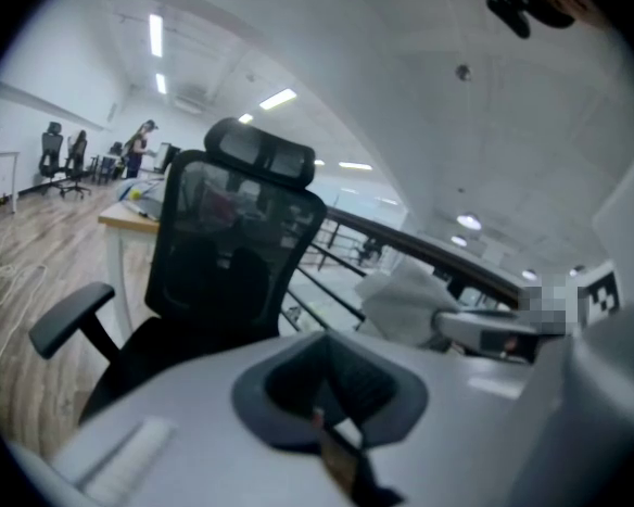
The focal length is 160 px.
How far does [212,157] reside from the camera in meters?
0.405

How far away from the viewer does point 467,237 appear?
4443 millimetres

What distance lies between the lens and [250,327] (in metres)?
0.499

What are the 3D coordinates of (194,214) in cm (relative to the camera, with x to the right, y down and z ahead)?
(-35.4, -11.2, 40.4)

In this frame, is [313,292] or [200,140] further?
[200,140]

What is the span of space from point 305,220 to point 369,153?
2374 millimetres

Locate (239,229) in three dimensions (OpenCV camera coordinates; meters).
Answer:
(-0.228, -0.070, 0.452)

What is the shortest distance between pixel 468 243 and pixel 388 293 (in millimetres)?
6787

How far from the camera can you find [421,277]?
5.84 inches

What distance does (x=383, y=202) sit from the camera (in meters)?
4.958

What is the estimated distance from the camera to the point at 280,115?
11.016 feet

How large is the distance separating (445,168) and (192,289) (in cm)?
431.8

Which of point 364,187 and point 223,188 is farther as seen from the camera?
point 364,187

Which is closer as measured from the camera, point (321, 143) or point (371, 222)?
point (371, 222)

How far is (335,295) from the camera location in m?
0.779

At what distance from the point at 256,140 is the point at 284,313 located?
0.948 meters

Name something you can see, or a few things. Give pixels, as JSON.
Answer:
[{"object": "armrest", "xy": [68, 317]}]

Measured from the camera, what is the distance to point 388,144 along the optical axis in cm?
205.0
